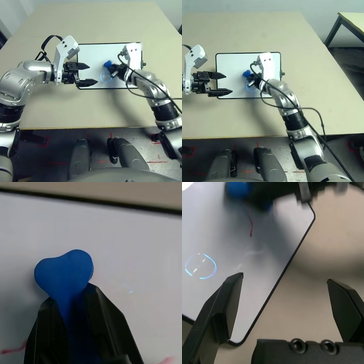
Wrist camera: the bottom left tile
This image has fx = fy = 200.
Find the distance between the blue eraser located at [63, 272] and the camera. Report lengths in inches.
4.8 inches
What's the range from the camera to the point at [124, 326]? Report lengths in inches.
3.6 inches
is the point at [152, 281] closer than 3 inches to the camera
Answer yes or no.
no
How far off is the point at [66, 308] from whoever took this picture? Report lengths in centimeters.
11.8 centimeters
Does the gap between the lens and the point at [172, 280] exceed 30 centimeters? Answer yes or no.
no
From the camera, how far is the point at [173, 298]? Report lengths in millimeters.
154 millimeters
